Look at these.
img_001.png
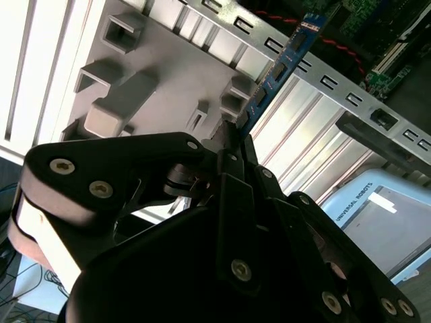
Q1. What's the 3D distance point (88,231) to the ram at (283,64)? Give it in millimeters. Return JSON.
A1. {"result_mm": 120}

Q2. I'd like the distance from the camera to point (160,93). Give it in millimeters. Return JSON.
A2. {"result_mm": 351}

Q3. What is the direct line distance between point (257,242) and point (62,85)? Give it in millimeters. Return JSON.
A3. {"result_mm": 374}

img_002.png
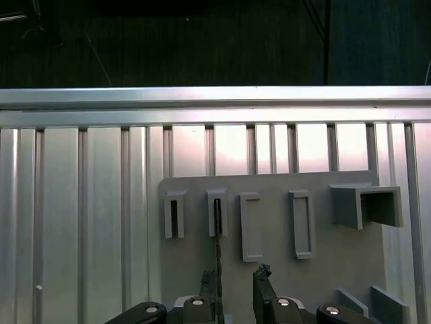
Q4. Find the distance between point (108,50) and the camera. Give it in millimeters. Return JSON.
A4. {"result_mm": 1046}

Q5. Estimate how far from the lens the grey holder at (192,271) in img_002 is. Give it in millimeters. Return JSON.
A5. {"result_mm": 239}

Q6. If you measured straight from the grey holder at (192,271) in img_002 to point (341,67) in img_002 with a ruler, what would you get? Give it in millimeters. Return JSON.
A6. {"result_mm": 1126}

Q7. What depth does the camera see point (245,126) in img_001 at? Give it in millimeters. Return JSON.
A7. {"result_mm": 153}

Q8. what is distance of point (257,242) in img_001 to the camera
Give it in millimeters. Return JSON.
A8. {"result_mm": 79}

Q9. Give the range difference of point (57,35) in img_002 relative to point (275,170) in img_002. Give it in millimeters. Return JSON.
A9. {"result_mm": 785}

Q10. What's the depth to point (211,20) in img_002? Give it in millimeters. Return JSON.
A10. {"result_mm": 1079}

